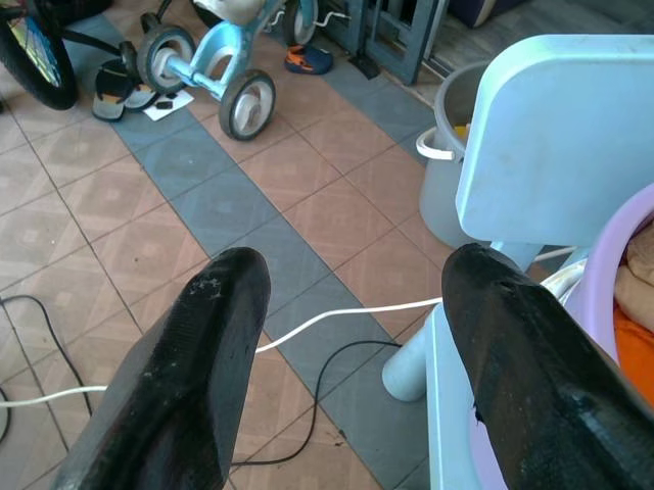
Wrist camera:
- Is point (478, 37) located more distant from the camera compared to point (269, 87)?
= Yes.
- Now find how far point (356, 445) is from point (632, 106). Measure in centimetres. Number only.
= 69.4
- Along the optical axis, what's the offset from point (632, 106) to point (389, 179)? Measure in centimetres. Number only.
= 77.8
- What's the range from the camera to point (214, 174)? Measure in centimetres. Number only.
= 105.3
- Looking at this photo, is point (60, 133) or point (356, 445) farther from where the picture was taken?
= point (60, 133)
